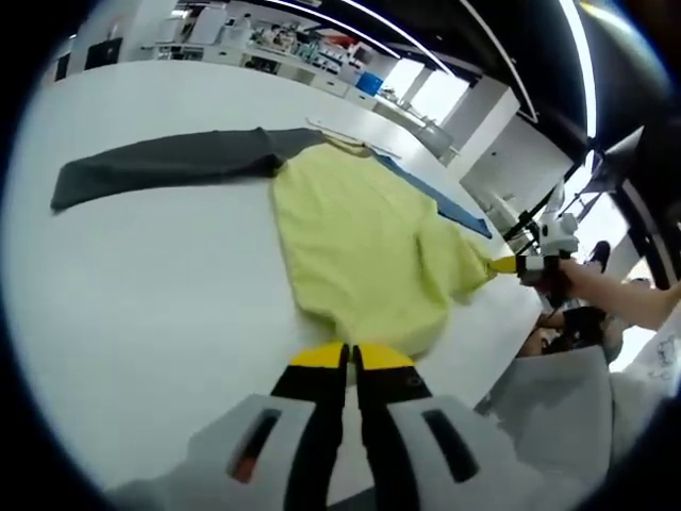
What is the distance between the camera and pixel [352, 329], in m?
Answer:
It's about 0.172 metres away.
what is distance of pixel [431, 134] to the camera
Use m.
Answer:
Roughly 2.644 metres.
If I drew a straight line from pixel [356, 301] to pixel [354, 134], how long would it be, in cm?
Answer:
The distance is about 49.4 centimetres.
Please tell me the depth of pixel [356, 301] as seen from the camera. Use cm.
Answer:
That's 19.6 centimetres.
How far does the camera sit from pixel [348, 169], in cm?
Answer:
I'd estimate 36.1 centimetres.
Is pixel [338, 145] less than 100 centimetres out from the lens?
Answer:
yep
